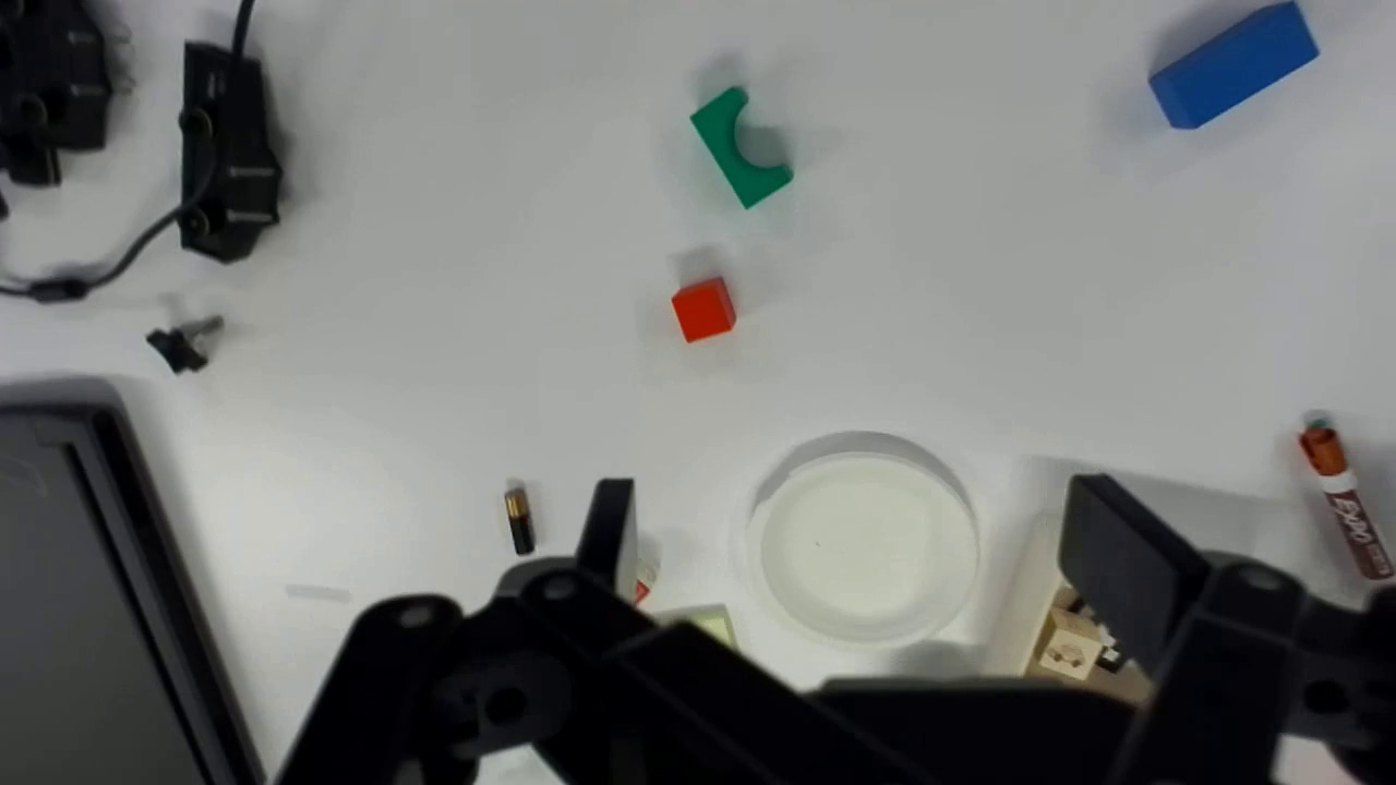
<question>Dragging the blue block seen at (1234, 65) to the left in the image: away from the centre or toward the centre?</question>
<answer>Toward the centre</answer>
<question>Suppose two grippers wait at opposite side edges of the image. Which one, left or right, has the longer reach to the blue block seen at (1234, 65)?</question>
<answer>Left</answer>
